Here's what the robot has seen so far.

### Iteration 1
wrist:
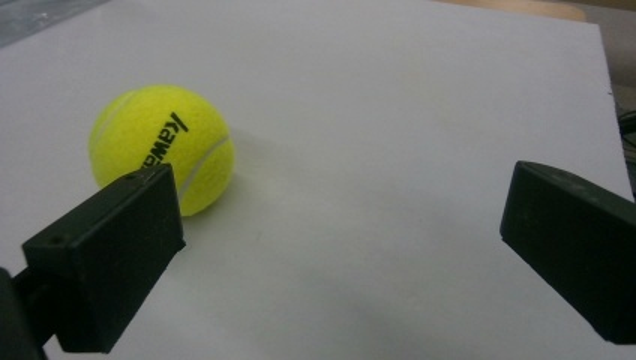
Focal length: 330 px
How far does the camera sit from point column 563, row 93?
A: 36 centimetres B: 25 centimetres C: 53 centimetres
B: 25 centimetres
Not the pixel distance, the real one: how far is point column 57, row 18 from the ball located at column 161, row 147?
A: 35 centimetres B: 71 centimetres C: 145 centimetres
A: 35 centimetres
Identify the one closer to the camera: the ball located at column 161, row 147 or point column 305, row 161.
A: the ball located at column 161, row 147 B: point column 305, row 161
A: the ball located at column 161, row 147

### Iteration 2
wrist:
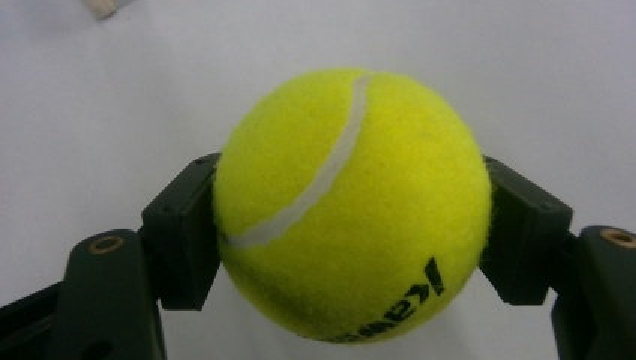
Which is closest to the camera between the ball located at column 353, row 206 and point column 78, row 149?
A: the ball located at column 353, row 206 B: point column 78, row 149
A: the ball located at column 353, row 206
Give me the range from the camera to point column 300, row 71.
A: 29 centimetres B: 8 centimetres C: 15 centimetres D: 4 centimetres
C: 15 centimetres
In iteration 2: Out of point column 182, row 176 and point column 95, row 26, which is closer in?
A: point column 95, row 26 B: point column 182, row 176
B: point column 182, row 176
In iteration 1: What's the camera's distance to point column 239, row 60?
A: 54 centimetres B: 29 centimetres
B: 29 centimetres

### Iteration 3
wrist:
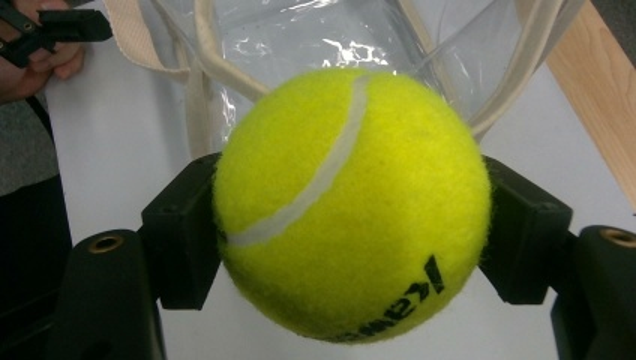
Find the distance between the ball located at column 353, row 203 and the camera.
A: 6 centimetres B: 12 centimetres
A: 6 centimetres
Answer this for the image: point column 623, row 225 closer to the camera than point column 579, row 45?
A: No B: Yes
B: Yes
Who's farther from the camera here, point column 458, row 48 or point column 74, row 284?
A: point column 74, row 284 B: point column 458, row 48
B: point column 458, row 48

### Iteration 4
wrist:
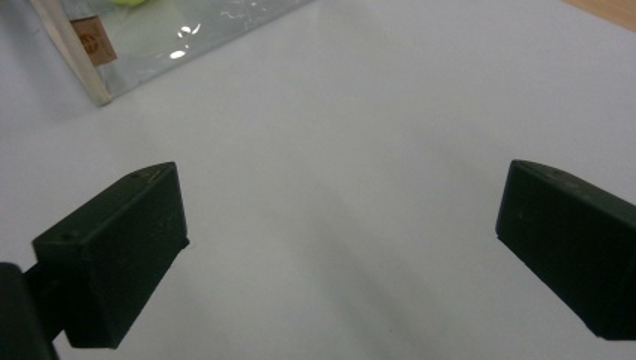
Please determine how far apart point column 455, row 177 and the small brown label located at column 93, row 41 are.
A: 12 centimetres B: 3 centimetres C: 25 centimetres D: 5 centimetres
C: 25 centimetres
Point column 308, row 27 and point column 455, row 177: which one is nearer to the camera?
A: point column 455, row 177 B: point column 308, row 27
A: point column 455, row 177
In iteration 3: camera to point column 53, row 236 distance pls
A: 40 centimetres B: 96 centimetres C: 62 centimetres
A: 40 centimetres
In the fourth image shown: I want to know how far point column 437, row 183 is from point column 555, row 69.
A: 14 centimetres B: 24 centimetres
A: 14 centimetres
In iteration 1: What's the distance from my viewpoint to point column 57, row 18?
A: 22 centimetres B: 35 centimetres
B: 35 centimetres
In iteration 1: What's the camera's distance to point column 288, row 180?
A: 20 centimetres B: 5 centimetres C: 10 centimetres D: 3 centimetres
A: 20 centimetres
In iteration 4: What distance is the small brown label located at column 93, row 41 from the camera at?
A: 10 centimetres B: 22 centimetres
B: 22 centimetres
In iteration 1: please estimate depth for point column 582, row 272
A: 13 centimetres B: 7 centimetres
B: 7 centimetres
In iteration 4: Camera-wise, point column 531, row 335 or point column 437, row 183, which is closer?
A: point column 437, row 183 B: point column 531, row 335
B: point column 531, row 335
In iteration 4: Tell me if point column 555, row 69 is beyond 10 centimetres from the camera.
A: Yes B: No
A: Yes
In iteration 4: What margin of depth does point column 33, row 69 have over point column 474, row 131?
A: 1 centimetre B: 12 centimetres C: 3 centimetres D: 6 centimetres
D: 6 centimetres
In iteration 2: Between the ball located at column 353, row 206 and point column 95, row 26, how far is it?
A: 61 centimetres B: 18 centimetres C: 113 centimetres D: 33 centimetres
B: 18 centimetres
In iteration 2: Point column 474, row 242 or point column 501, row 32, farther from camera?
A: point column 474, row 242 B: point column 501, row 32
B: point column 501, row 32
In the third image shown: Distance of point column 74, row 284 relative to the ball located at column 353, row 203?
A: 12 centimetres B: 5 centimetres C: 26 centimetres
B: 5 centimetres
